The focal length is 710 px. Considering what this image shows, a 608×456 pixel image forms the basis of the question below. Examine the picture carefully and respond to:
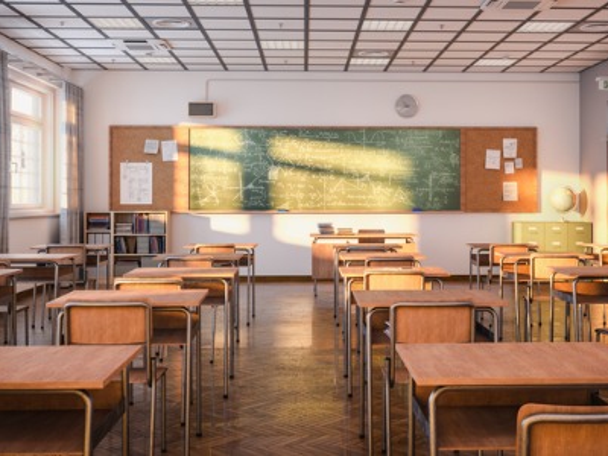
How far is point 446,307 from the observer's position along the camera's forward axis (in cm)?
313

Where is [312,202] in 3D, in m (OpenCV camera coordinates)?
(0.13, -0.39, 11.11)

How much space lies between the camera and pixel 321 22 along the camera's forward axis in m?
8.01

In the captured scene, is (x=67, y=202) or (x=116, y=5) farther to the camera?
(x=67, y=202)

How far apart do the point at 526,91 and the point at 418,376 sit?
9.95m

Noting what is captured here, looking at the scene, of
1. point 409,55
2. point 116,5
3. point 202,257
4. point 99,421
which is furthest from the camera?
point 409,55

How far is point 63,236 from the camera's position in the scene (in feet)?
34.2

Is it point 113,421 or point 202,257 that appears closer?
point 113,421

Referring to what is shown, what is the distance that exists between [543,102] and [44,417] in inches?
399

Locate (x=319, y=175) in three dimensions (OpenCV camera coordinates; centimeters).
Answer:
(25, -82, 1108)

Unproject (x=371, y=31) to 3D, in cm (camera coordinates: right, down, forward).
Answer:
(81, -235, 840)

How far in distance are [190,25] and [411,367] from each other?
22.3ft

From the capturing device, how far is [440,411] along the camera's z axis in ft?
8.26

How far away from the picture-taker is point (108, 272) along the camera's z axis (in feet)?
31.7

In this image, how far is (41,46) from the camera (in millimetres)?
9288

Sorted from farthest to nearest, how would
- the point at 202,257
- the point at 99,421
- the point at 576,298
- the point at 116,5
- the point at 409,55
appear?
the point at 409,55, the point at 116,5, the point at 202,257, the point at 576,298, the point at 99,421

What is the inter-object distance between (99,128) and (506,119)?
6.38 metres

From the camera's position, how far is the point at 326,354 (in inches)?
224

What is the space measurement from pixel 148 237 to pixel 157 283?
6.75 m

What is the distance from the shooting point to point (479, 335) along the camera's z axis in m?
3.89

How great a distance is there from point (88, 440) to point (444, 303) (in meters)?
1.61

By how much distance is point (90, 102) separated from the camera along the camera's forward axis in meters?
11.0

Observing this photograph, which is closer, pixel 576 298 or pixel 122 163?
pixel 576 298
